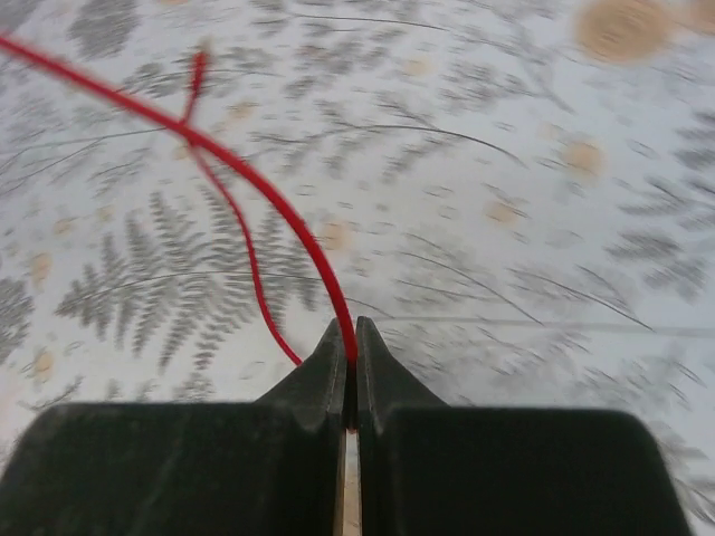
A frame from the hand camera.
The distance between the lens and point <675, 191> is 0.178 meters.
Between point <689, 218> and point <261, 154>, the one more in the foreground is point <689, 218>.
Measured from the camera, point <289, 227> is 0.218 meters away.
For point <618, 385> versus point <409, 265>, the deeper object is point <409, 265>.
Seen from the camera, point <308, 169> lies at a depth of 0.225 meters.
